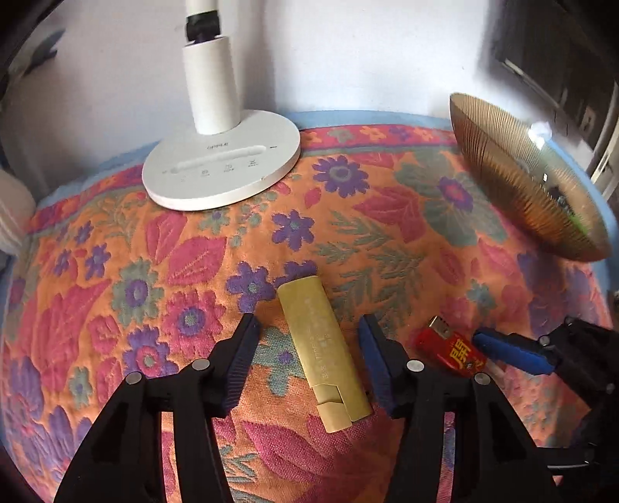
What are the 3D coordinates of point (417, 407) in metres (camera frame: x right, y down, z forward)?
(0.033, 0.044, 0.055)

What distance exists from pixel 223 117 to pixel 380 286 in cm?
21.0

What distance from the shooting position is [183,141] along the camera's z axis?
19.8 centimetres

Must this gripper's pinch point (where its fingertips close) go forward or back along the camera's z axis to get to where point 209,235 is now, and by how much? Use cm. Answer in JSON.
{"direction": "forward", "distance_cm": 2.3}

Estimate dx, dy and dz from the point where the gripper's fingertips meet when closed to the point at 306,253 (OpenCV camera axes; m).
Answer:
(0.000, -0.038, 0.017)

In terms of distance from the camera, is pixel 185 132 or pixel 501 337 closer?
pixel 501 337

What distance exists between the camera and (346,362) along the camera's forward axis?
101mm

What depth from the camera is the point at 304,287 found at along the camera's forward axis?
0.401ft

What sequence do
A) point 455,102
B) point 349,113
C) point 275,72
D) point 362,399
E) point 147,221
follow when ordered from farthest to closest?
point 349,113
point 275,72
point 455,102
point 147,221
point 362,399

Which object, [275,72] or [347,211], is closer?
[347,211]

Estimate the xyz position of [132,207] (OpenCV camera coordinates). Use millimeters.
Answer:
(-154, -46, 166)

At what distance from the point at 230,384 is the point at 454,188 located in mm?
242

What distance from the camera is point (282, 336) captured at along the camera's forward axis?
120 millimetres

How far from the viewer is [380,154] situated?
21.5 centimetres

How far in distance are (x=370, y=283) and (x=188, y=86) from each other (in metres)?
0.233

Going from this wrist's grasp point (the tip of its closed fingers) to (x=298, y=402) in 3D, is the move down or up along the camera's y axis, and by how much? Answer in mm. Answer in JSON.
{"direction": "down", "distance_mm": 36}

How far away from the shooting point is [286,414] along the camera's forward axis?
0.097m

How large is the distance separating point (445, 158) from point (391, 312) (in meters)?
0.209

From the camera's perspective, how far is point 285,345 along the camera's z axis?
0.117 meters

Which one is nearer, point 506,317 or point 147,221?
point 506,317

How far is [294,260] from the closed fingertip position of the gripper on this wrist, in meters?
0.037

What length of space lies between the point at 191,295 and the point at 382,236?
0.426 feet

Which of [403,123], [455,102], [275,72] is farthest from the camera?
[403,123]

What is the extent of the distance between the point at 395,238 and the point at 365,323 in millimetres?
77

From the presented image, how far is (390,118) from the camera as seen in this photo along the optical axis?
0.264 m

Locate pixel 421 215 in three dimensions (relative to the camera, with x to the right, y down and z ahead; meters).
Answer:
(0.091, -0.034, 0.172)

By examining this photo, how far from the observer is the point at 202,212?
0.165 metres
